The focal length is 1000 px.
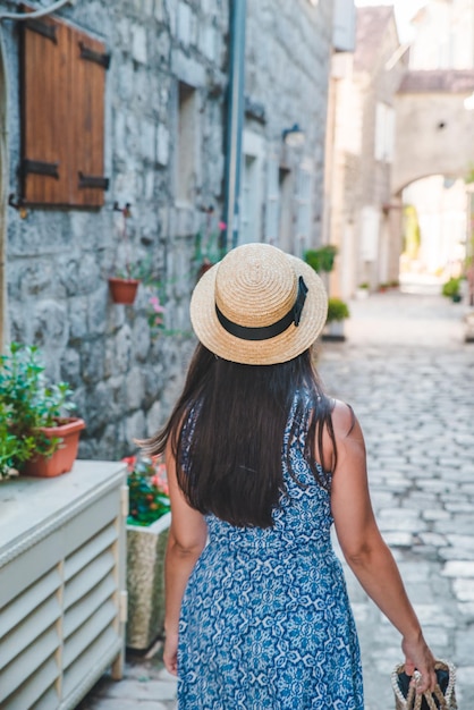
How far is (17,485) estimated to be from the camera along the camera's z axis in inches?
126

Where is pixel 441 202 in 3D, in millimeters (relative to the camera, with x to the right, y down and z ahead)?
(9011, -6714, 44188)

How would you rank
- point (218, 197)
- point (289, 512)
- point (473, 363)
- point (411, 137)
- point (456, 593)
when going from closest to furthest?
point (289, 512) < point (456, 593) < point (218, 197) < point (473, 363) < point (411, 137)

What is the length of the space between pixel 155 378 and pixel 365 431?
2.52 meters

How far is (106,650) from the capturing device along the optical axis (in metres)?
3.42

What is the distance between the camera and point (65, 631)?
305 cm

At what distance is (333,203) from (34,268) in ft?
65.6

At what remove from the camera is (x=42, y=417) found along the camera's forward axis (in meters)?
3.31

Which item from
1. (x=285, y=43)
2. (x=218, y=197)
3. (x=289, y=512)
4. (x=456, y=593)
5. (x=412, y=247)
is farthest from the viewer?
(x=412, y=247)

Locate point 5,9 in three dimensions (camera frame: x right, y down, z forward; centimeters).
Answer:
(-88, -132, 383)

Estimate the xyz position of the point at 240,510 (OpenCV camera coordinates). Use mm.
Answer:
(8, 327, 2104)

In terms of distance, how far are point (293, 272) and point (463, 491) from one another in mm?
4778

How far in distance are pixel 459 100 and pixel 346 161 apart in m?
6.94

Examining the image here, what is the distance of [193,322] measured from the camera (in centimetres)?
222

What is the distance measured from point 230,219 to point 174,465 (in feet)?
20.1

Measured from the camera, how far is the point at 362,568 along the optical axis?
218cm

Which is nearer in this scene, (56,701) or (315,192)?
(56,701)

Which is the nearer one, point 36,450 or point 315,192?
point 36,450

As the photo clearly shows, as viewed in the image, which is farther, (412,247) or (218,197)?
(412,247)

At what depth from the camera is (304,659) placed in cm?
209

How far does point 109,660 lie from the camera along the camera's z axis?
11.3 feet

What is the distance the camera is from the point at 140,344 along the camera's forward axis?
611 centimetres

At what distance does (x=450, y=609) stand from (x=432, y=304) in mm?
19631
